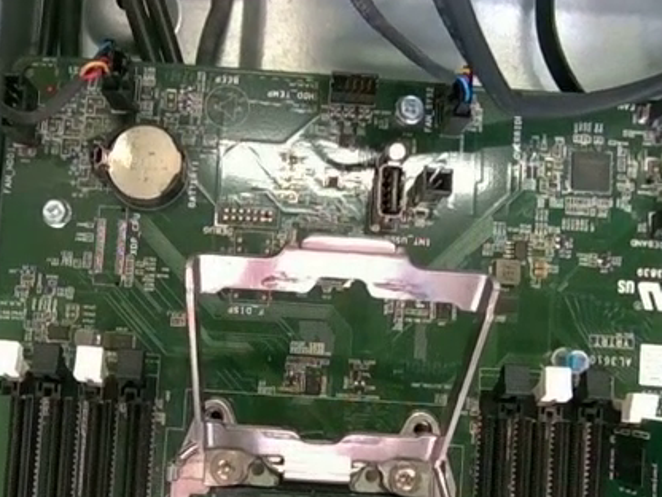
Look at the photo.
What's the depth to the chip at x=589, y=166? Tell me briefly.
0.174 meters or so.
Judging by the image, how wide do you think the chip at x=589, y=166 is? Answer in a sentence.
It measures about 0.012 meters.
